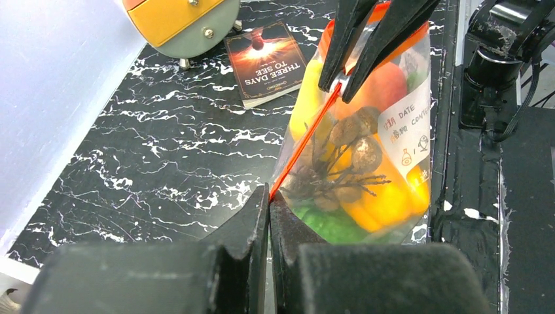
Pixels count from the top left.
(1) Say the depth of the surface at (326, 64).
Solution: About 17.3 cm from the camera.
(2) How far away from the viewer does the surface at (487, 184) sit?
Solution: 37.1 cm, roughly.
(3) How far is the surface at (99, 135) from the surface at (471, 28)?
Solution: Around 71.0 cm, point to point.
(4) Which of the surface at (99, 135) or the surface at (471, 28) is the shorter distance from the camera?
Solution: The surface at (471, 28) is closest.
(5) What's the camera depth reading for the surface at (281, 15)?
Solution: 65.6 cm.
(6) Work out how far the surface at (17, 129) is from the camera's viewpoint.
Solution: It's roughly 54.4 cm from the lens.
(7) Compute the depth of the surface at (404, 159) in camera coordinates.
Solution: The surface at (404, 159) sits about 21.2 cm away.
